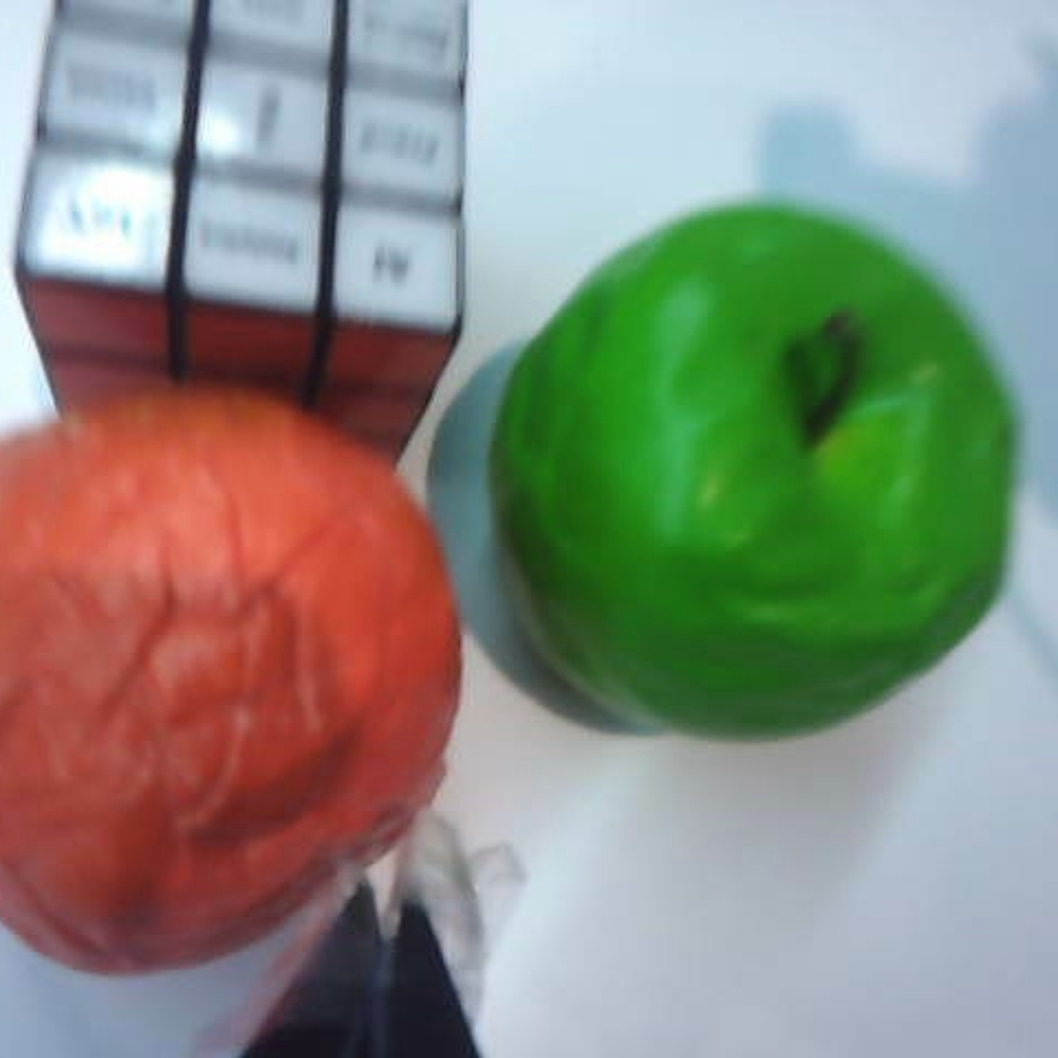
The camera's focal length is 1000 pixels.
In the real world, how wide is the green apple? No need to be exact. 8 cm
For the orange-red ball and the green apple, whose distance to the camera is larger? the green apple
